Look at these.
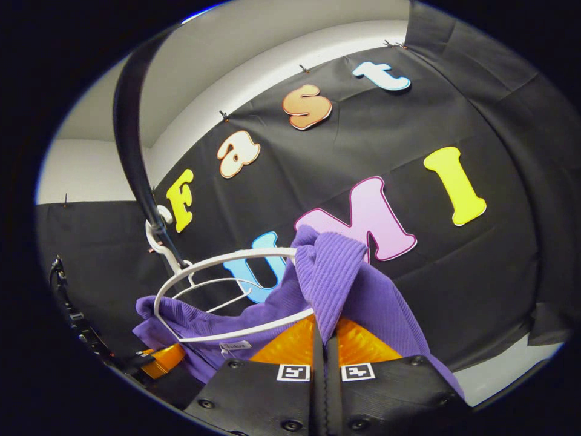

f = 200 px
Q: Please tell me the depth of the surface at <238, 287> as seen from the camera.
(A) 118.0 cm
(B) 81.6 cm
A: B
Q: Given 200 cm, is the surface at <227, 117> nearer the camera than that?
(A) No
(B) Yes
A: B
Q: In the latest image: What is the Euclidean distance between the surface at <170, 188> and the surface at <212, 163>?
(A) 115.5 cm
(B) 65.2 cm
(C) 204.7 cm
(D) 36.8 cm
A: D
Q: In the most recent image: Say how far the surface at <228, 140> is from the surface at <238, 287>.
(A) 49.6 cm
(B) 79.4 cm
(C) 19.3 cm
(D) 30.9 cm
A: B
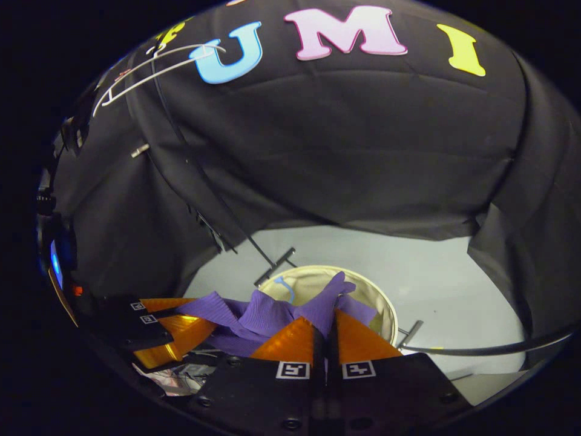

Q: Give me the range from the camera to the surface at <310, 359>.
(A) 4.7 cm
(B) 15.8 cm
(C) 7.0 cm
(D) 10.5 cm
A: C
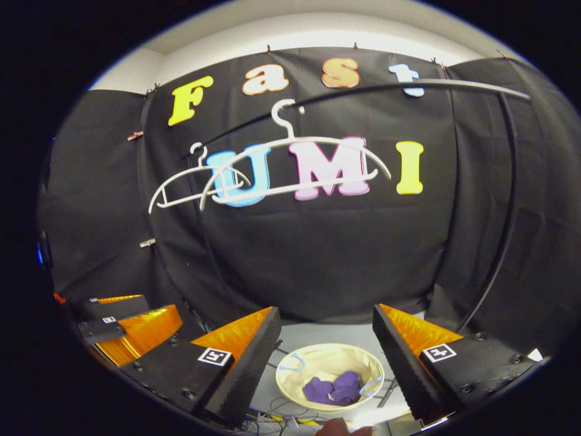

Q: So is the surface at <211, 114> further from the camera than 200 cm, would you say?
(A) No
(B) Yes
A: A
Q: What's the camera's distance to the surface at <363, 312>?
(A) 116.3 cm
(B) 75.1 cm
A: A
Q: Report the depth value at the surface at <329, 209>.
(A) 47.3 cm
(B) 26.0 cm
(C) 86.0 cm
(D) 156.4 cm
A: C
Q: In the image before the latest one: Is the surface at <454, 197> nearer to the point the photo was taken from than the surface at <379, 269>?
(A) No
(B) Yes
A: B
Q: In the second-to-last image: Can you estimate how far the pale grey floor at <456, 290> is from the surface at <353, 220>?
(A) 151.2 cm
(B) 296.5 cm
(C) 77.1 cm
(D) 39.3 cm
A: C
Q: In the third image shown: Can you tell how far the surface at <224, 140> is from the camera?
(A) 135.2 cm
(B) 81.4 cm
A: B
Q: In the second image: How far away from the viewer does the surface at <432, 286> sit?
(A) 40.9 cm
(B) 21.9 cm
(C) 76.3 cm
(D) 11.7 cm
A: C
